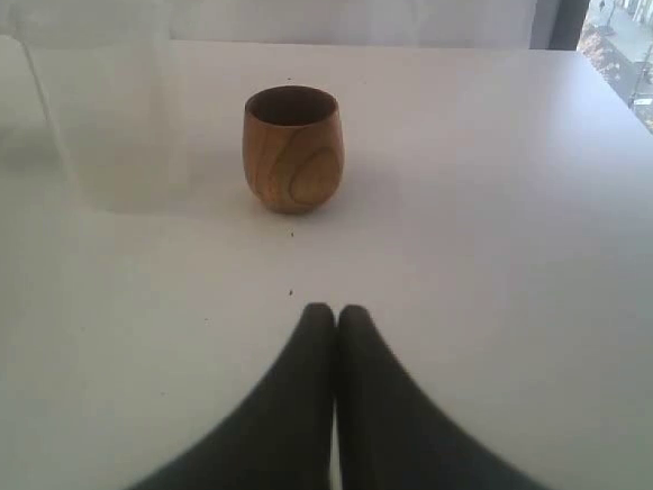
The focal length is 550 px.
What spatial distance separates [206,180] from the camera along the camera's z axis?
1.638 ft

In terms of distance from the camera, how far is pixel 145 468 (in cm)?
29.2

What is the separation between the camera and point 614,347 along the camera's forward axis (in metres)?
0.356

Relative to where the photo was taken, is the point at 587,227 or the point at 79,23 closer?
the point at 79,23

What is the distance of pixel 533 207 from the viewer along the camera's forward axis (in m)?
0.473

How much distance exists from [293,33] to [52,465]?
63.6cm

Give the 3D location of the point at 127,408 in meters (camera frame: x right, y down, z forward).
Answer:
(-0.111, 0.091, 0.318)

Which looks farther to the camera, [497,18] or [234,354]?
[497,18]

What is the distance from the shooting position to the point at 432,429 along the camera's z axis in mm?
74

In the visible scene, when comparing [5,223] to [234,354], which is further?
[5,223]

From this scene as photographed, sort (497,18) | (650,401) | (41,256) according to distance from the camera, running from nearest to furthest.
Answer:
1. (650,401)
2. (41,256)
3. (497,18)

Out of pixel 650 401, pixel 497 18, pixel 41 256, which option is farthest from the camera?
pixel 497 18

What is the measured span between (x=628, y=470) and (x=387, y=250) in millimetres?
205

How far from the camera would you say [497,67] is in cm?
71.6

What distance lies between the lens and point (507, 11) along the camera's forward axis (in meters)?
0.745

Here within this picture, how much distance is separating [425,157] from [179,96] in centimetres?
29.9

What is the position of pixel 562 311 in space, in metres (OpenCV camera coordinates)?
(0.159, 0.045, 0.379)

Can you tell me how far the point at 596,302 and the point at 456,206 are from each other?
136 millimetres

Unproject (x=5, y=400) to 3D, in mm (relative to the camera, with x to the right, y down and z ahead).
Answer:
(-181, 87, 321)

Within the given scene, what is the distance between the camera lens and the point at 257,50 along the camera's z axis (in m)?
0.755

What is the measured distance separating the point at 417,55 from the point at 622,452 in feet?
1.891

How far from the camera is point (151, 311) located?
37.5 centimetres

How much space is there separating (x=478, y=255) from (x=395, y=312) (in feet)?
0.301
